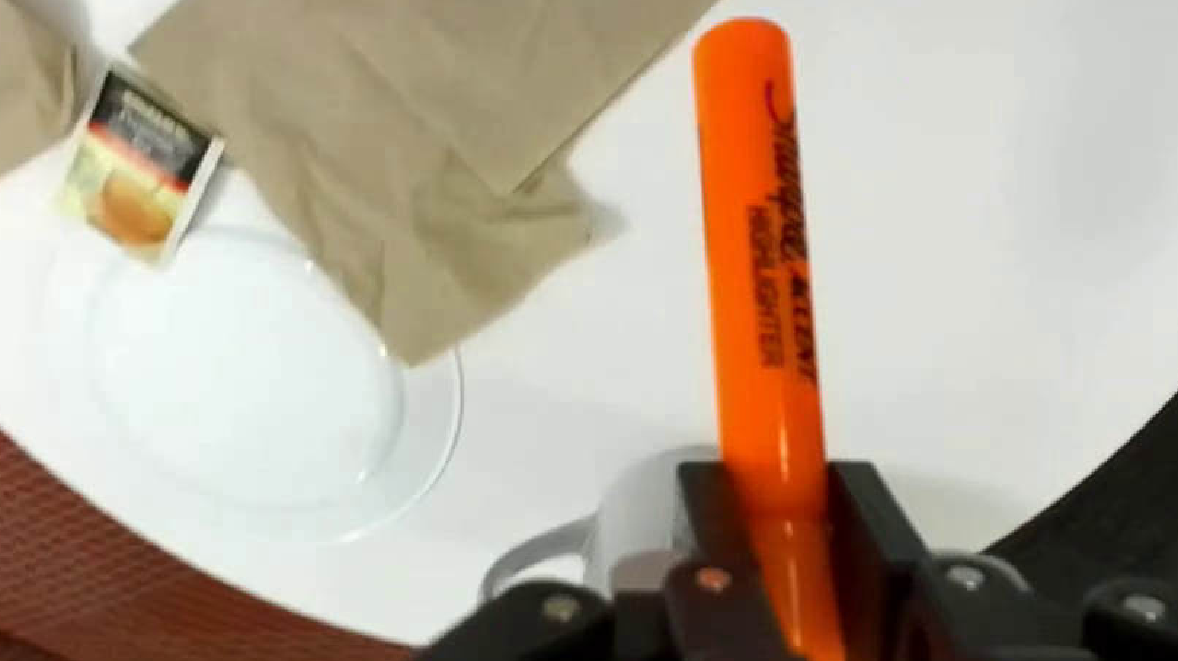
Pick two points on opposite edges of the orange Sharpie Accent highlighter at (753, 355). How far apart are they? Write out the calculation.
Physical span ≈ 1.6 cm
Edge pixels: (712, 360), (815, 350)
Apparent span = √((815 - 712)² + (360 - 350)²) = 103 px
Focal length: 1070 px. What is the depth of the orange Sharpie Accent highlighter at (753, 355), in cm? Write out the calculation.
Distance = focal length × physical span / apparent span = 1070 × 1.6 / 103 = 16.6 cm
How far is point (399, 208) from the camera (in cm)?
41.2
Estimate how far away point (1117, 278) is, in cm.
41.1
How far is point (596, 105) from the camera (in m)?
0.39
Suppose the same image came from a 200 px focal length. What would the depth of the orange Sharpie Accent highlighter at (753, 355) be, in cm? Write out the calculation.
Distance = focal length × physical span / apparent span = 200 × 1.6 / 103 = 3.1 cm
